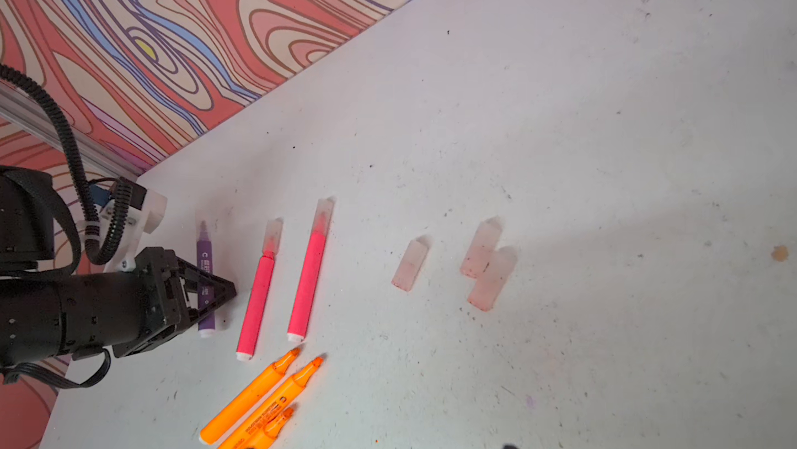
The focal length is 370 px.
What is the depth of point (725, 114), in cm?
21.9
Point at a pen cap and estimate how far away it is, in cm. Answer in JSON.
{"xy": [325, 207], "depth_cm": 37.4}
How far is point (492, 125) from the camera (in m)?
0.309
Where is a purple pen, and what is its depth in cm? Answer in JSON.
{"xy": [203, 299], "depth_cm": 37.4}
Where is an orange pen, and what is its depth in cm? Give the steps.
Position in the image: (255, 391)
Edge pixels: (202, 441), (300, 347)
Apparent span = √((300 - 202)² + (441 - 347)²) = 136 px
Actual span ≈ 12.0 cm
Depth = focal length · actual span / apparent span = 370 · 12.0 / 136 = 32.6 cm
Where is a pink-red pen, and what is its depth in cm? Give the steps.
Position in the image: (317, 241)
Edge pixels: (295, 341), (325, 199)
Apparent span = √((325 - 295)² + (341 - 199)²) = 145 px
Actual span ≈ 13.6 cm
Depth = focal length · actual span / apparent span = 370 · 13.6 / 145 = 34.7 cm
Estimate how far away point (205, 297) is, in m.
0.375
